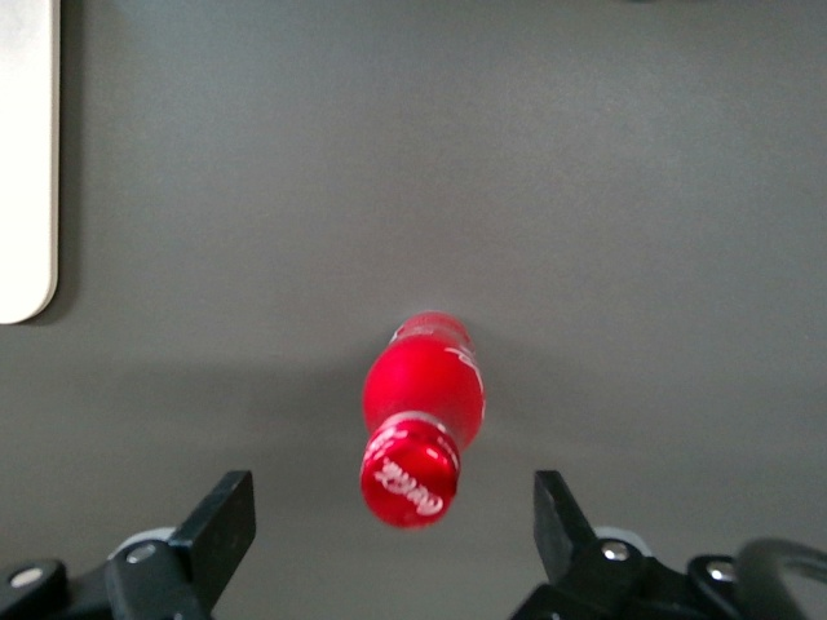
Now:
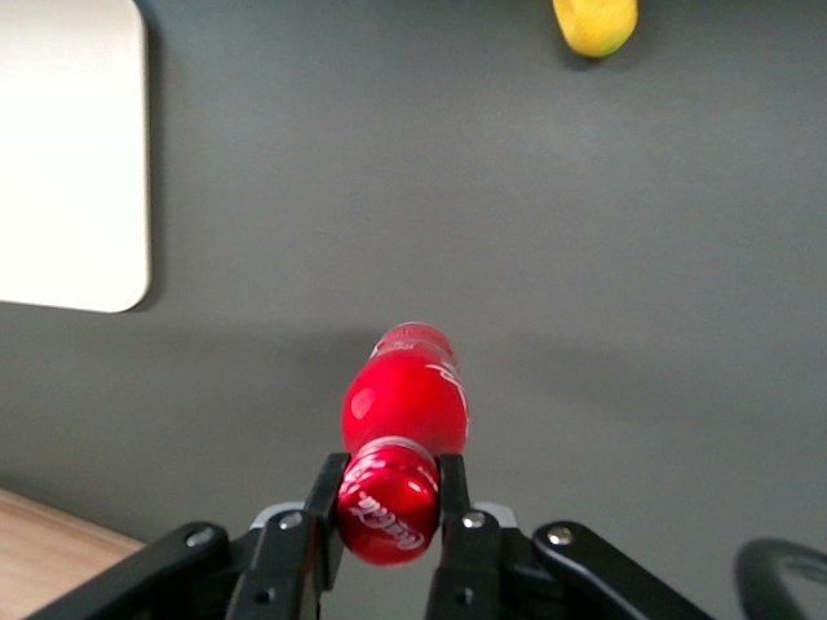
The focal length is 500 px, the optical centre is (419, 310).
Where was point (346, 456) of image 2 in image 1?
on the gripper
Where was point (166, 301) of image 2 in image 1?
[80, 314]
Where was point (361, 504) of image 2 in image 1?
moved
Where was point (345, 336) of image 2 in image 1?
[322, 361]
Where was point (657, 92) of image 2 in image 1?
[744, 29]
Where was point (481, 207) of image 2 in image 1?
[508, 183]
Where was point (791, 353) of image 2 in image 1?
out of view
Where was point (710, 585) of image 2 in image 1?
out of view
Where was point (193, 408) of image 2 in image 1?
[112, 461]
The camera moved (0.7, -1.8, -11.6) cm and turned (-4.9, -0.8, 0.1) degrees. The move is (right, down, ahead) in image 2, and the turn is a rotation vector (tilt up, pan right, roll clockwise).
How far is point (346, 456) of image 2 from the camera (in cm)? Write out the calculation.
Match in image 1: it moves with the camera, so can't triangulate
Estimated depth ~ 15.0 cm
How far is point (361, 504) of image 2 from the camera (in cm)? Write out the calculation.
Match in image 1: it moved, so can't triangulate
Estimated depth ~ 12.1 cm
